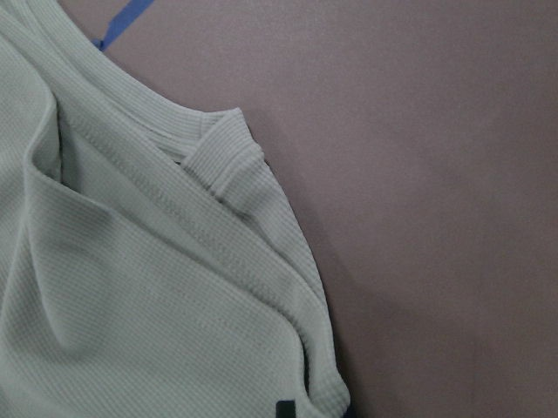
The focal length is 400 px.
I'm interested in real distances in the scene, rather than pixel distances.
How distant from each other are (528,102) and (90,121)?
0.639ft

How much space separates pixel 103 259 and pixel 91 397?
0.059 meters

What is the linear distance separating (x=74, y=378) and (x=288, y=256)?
0.108 metres

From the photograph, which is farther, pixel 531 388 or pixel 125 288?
pixel 125 288

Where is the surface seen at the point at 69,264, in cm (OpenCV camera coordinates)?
(-9.4, 2.5, 18.0)

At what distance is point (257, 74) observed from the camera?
0.619 feet

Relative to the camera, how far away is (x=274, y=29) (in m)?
0.189

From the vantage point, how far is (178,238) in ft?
0.600

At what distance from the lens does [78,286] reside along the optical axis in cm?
18.1

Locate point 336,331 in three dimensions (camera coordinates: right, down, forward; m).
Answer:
(0.024, 0.052, 0.168)

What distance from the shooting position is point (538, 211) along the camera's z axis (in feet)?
0.513

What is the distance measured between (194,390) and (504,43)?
0.193 metres

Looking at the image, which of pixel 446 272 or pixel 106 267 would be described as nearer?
pixel 446 272

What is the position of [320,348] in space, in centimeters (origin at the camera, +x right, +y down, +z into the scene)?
(1.6, 5.6, 16.0)

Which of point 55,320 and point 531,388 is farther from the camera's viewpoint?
point 55,320

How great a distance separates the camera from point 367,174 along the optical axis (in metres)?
0.172

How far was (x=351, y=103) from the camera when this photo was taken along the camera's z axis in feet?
0.581

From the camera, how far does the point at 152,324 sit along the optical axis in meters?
0.180

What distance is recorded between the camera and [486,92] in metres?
0.165

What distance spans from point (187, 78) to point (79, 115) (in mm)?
56

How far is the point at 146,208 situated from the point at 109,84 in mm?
68
